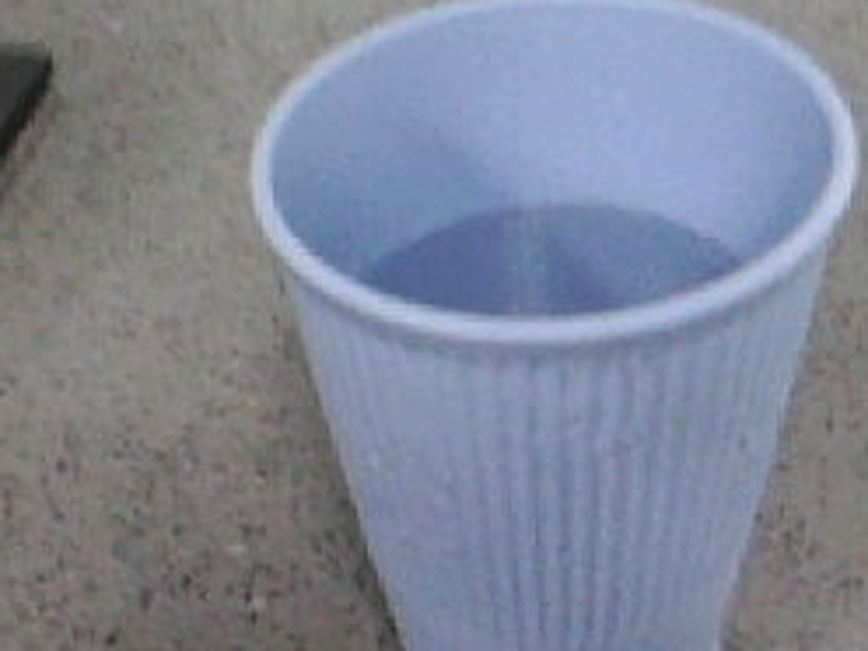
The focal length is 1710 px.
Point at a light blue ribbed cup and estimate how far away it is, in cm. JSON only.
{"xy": [554, 421], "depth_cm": 21.9}
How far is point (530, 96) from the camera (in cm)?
26.7
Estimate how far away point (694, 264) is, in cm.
26.9
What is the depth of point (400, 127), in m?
0.264
